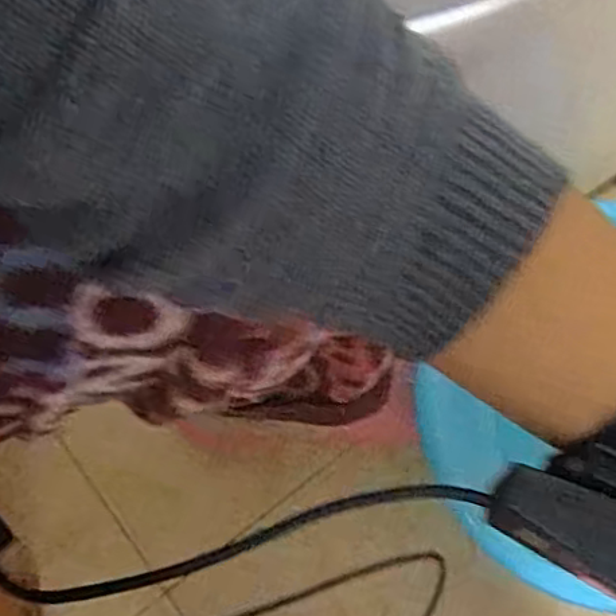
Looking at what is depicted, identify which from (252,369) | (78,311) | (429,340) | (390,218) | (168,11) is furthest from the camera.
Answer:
(252,369)

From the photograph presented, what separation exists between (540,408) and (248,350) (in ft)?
0.458

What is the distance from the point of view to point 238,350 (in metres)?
0.351

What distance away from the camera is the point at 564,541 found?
0.261 meters

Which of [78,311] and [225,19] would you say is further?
[78,311]

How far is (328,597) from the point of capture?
71.0 centimetres

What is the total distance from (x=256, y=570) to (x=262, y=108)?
1.970 feet

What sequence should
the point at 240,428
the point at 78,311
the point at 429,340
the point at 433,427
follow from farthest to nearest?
the point at 240,428
the point at 433,427
the point at 78,311
the point at 429,340

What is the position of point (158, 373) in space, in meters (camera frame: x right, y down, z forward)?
(-0.066, 0.030, 0.362)

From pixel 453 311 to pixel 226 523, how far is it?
0.548 m

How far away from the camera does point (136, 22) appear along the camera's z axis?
191mm

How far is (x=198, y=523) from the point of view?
752mm

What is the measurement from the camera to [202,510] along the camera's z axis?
75.3cm

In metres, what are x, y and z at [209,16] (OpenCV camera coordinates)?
(-0.022, -0.068, 0.196)

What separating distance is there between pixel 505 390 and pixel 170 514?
0.553 meters

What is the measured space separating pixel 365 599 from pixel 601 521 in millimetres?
480

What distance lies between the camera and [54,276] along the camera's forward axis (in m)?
0.317

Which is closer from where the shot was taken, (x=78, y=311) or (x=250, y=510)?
(x=78, y=311)

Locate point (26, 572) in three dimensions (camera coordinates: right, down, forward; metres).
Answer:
(-0.256, 0.244, 0.736)

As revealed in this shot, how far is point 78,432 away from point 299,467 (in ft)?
0.686

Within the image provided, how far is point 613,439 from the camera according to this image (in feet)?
0.862

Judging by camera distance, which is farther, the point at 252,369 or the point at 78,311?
the point at 252,369

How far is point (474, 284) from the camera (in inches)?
9.87
